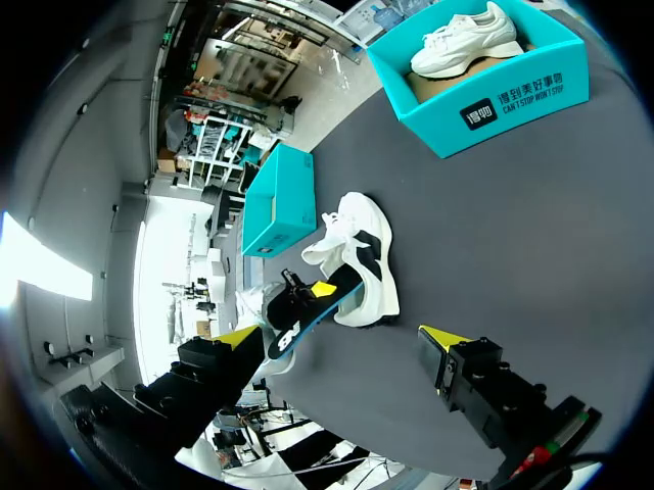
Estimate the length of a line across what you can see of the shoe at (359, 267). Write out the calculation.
Actual size ~ 24.3 cm
Edge pixels: (331, 214), (386, 318)
Size in the image = sqrt((386 - 331)**2 + (318 - 214)**2) = 118 px
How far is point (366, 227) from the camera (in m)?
0.42
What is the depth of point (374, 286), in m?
0.38
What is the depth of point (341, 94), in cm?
202.9
